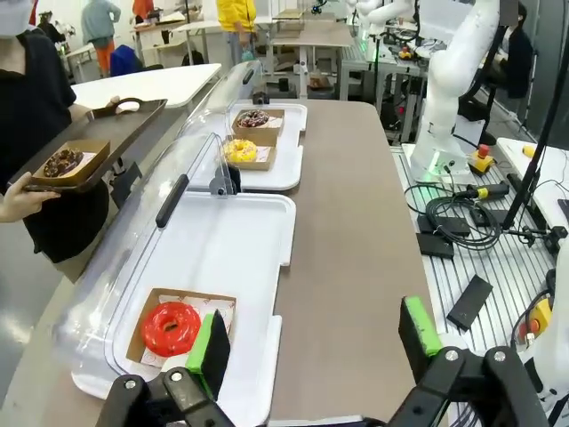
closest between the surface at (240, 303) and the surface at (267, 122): The surface at (240, 303).
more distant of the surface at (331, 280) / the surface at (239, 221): The surface at (239, 221).
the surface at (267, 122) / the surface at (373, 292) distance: 61 cm.
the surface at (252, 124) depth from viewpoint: 89 cm.
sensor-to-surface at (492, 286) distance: 65 cm.
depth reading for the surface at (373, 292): 51 cm.
